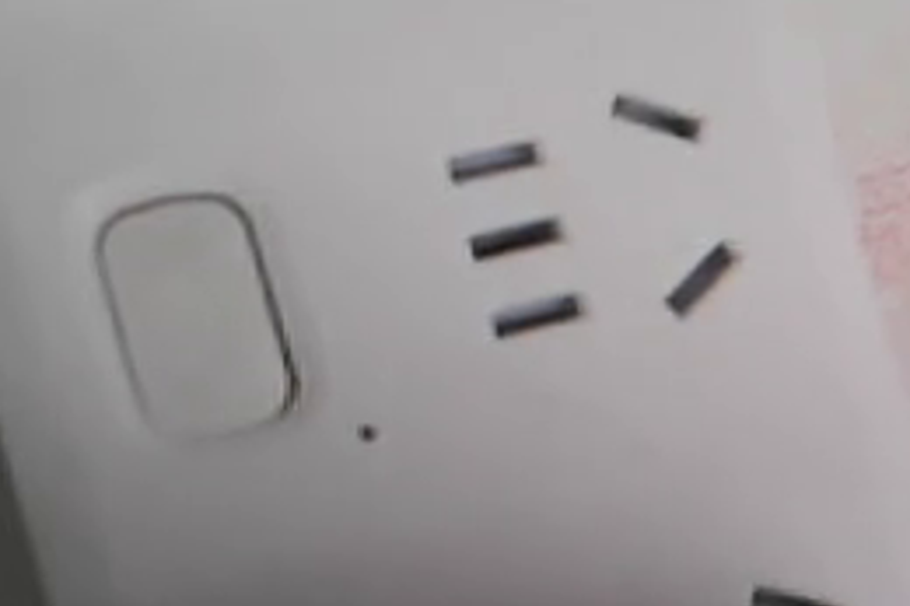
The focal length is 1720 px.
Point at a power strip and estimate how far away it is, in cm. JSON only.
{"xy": [372, 134], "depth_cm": 13.2}
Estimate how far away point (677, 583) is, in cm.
14.0
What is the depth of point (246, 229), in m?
0.130
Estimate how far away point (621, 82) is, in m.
0.138
